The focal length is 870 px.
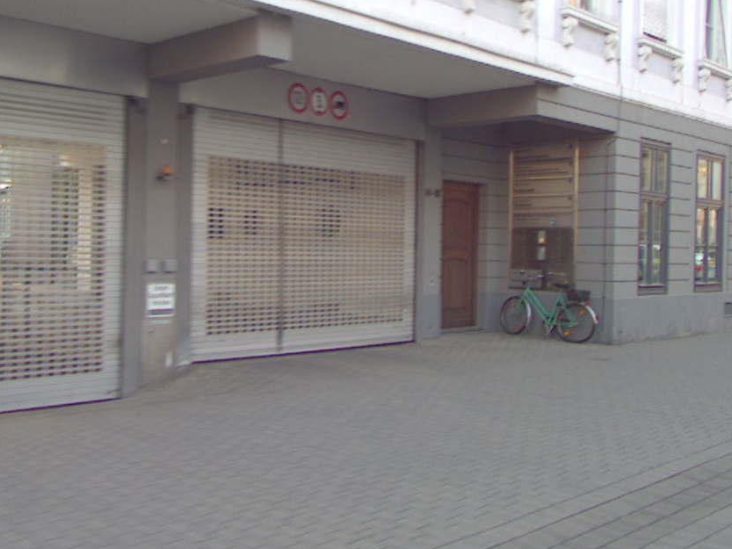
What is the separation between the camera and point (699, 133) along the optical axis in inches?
674

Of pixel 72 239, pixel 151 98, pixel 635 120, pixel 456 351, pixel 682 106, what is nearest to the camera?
pixel 72 239

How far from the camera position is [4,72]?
8314 millimetres

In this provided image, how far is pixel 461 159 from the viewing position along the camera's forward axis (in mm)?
15048

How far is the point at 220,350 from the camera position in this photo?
10760mm

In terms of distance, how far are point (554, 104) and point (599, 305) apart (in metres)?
3.55

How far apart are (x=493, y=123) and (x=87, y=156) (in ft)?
27.6

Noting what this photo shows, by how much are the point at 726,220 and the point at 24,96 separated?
46.8 feet

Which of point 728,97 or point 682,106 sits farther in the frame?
point 728,97

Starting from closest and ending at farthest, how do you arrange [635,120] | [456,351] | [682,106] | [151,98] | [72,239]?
[72,239] < [151,98] < [456,351] < [635,120] < [682,106]

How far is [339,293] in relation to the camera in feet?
41.1

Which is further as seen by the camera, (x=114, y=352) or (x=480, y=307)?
(x=480, y=307)

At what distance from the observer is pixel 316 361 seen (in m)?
10.9

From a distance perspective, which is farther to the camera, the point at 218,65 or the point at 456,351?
the point at 456,351

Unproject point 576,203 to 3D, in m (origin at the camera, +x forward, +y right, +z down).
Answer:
(15.34, 3.33, -1.13)

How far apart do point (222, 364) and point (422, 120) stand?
547 cm

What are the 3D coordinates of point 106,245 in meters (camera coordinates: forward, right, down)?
(9.37, -2.88, -0.30)

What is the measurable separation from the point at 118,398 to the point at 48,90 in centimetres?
329

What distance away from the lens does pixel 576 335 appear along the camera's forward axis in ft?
49.4

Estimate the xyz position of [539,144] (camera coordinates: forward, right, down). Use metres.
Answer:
(15.74, 2.85, -2.14)

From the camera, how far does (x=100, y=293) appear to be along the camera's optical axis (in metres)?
9.38

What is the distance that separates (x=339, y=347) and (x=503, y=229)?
15.9 feet

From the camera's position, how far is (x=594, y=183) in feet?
52.7
